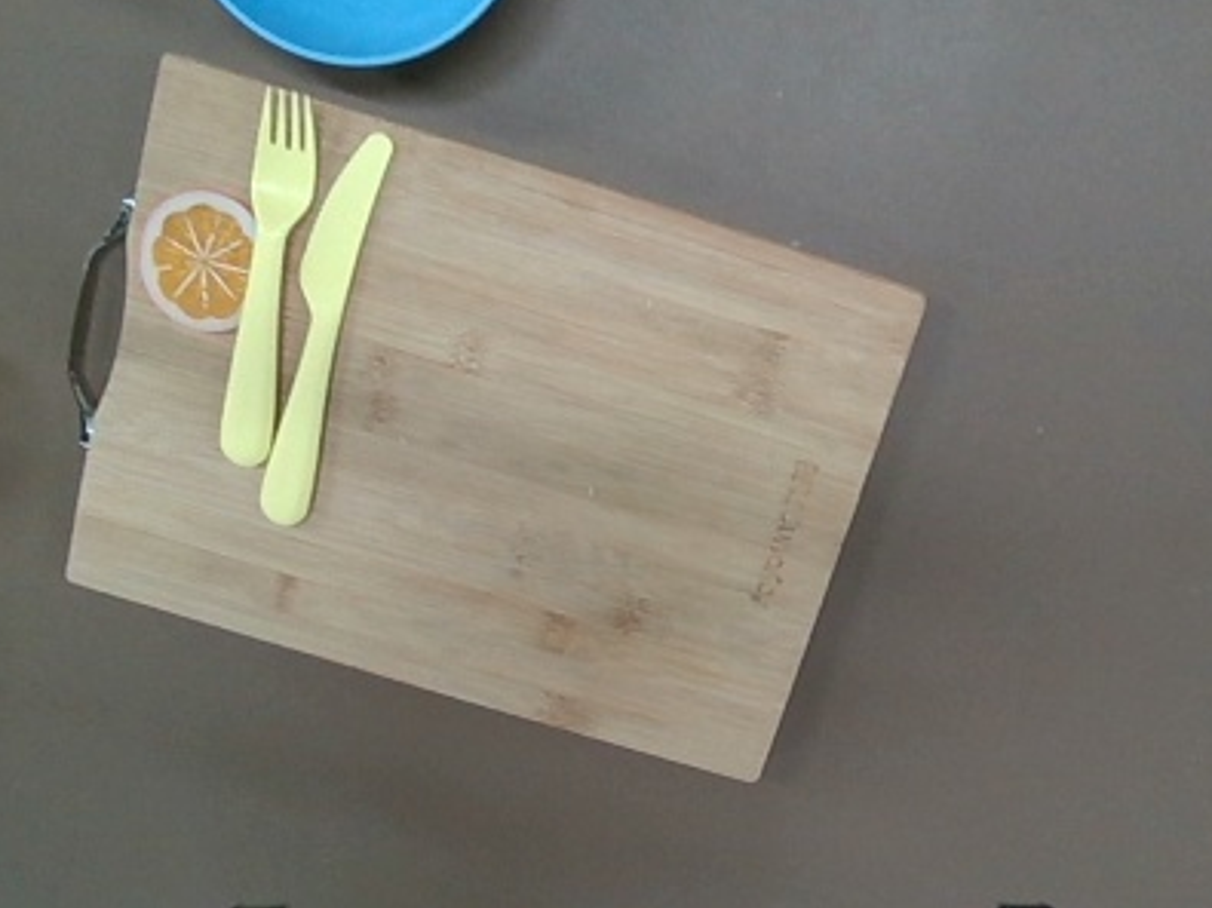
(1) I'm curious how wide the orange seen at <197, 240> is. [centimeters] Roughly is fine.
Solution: 5 cm.
